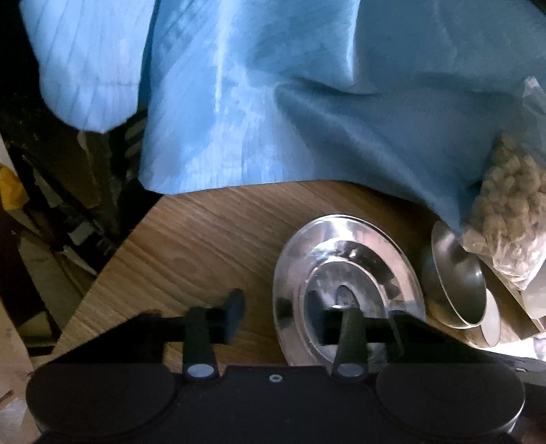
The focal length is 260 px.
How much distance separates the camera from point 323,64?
0.186 m

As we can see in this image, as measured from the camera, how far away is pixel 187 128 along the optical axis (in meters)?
0.162

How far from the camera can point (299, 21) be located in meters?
0.138

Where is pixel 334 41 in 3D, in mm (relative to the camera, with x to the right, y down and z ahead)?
(49, -160, 162)

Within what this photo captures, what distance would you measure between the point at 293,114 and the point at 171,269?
0.187 metres

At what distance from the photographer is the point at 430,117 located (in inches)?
9.35

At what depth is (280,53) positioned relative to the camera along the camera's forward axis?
0.171m

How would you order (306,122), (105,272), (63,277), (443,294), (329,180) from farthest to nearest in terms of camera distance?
(63,277)
(329,180)
(306,122)
(443,294)
(105,272)

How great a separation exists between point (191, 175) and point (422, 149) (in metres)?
0.257

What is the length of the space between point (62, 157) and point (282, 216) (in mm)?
264

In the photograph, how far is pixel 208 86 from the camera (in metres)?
0.147

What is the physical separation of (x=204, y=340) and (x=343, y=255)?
0.151m

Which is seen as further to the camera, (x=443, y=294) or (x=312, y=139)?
(x=312, y=139)

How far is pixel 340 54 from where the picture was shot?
176 mm

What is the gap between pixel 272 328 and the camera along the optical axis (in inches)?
7.30

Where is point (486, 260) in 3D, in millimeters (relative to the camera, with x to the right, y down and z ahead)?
(251, 29, 225)

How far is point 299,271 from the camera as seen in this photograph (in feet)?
0.606

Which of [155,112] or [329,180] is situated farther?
[329,180]

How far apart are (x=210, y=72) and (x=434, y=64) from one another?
19.6 centimetres

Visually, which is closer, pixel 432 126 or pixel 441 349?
pixel 441 349

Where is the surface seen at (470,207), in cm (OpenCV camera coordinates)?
(21.5, -3.1, 22.0)

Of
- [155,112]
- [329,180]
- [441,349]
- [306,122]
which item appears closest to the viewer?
[441,349]

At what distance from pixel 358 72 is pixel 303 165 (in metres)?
0.118
